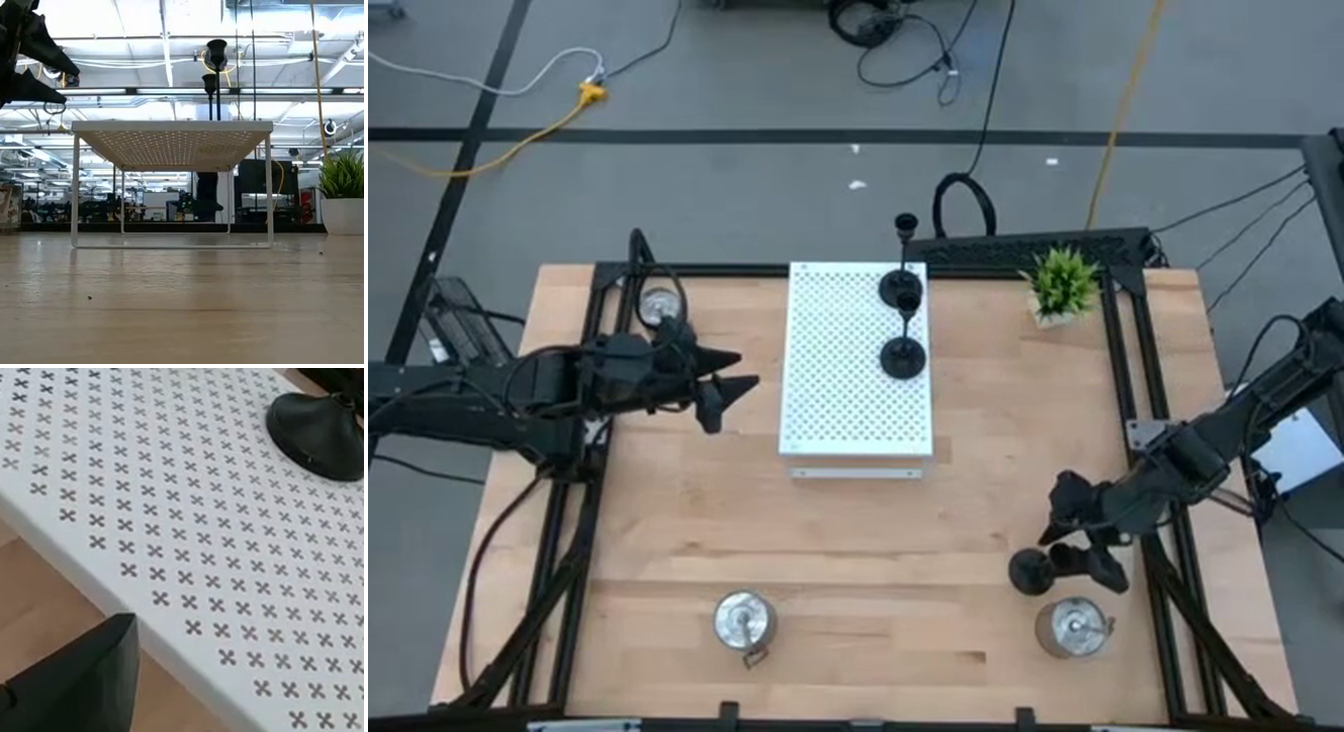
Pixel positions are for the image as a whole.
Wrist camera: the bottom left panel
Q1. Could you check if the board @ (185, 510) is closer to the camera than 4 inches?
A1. no

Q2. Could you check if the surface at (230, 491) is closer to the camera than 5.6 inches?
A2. no

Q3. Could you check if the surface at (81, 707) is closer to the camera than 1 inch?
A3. no

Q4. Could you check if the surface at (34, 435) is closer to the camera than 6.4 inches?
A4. no

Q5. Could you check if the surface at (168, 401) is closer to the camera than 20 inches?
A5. yes

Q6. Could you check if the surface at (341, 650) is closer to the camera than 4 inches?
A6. no

